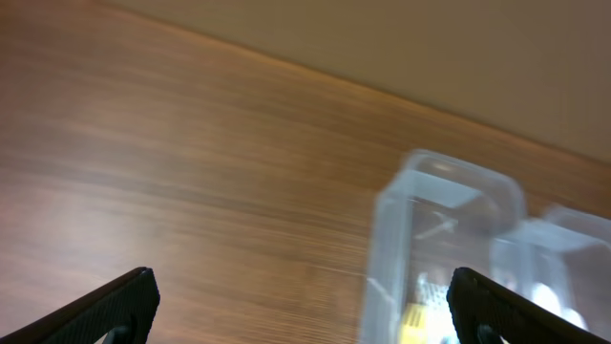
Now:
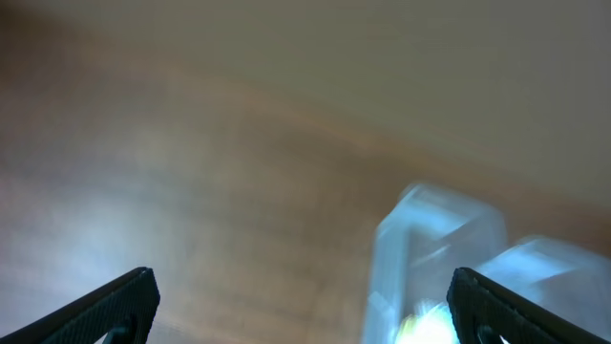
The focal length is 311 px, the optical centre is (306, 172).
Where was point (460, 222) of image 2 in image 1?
[472, 193]
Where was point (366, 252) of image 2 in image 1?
[363, 230]
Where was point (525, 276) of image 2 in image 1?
[543, 251]
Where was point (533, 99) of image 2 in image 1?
[564, 43]
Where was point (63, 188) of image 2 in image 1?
[7, 168]
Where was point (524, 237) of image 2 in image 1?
[542, 206]
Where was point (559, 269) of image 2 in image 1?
[585, 244]
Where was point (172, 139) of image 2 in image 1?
[136, 106]
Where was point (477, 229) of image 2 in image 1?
[492, 201]
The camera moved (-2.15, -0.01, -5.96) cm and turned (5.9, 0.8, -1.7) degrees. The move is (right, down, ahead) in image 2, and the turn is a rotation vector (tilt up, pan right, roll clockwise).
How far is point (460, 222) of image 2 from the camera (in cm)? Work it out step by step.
In image 1: (472, 193)
Lens distortion: small
Corrected for the turn = (472, 193) rotated by (-5.9, -0.8, 1.7) degrees = (467, 230)
Shift in y = 230 - 222 = 8 px, too small to triangulate
Depth ≈ 42.1 cm
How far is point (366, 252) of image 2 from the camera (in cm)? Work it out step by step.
In image 1: (363, 230)
Lens distortion: small
Corrected for the turn = (363, 230) rotated by (-5.9, -0.8, 1.7) degrees = (358, 265)
Shift in y = 265 - 252 = 13 px
Pixels from centre = 265 - 172 = 93 px
Depth = (focal length × move down - pixels from centre × move ahead) / shift = (311 × (-0.01) - 93 × (-5.96)) / 13 = (-3.11 - (-554.28)) / 13 = 551.17 / 13 = 42.4 cm
